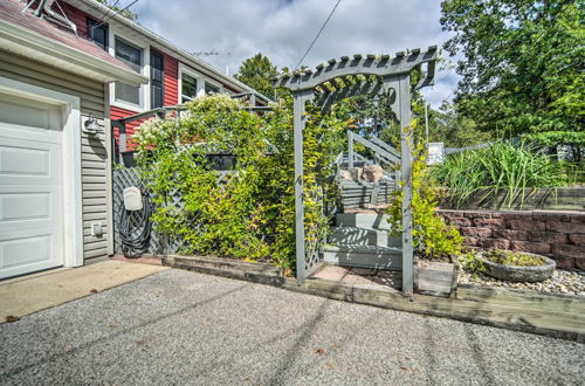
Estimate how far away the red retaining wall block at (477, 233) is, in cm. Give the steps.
Edges: (460, 231), (491, 232)
True size ≈ 37.0 cm
Size in pixels = √((491 − 460)² + (232 − 231)²) = 31 px
Focal length ≈ 280 px
Depth = focal length × true size / size in pixels = 280 × 37.0 / 31 = 334.2 cm
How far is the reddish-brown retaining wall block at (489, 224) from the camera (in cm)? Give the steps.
Edges: (473, 223), (502, 223)
True size ≈ 33.0 cm
Size in pixels = 502 − 473 = 29 px
Depth = focal length × true size / size in pixels = 280 × 33.0 / 29 = 318.6 cm
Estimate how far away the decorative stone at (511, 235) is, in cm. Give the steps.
Edges: (492, 234), (526, 235)
True size ≈ 38.2 cm
Size in pixels = √((526 − 492)² + (235 − 234)²) = 34 px
Depth = focal length × true size / size in pixels = 280 × 38.2 / 34 = 314.6 cm
